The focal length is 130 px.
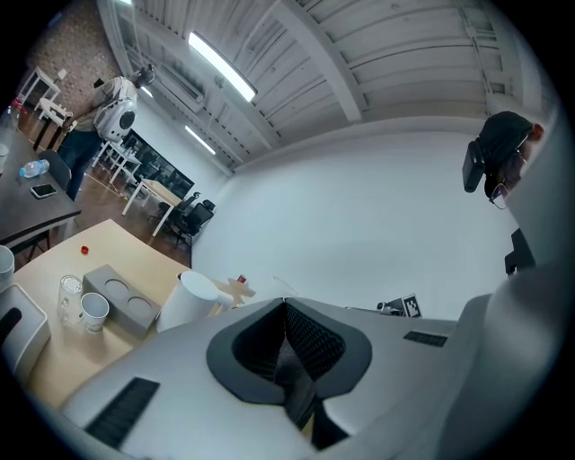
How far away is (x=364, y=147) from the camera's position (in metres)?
1.05

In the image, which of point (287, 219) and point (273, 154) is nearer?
point (287, 219)

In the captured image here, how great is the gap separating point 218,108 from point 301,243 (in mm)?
3676

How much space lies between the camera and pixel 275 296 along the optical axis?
358 mm

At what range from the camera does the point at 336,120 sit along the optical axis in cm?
147.1

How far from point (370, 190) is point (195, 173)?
4.76 metres

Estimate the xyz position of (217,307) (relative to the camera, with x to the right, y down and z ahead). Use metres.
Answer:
(-0.234, 0.290, 0.411)

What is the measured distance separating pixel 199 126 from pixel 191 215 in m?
2.96

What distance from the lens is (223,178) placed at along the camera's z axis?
14.208ft

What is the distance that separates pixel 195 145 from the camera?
11.490 ft

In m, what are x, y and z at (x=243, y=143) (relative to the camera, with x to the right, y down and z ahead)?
(-1.124, -2.332, 3.383)

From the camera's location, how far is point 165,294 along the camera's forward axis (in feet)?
1.44

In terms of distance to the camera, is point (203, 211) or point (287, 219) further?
point (203, 211)

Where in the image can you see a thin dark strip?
(297, 388)

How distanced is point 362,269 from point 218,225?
7.559 ft

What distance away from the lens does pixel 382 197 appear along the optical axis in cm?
70.9

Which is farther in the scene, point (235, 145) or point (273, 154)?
point (235, 145)

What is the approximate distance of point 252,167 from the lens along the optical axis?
315.8 cm
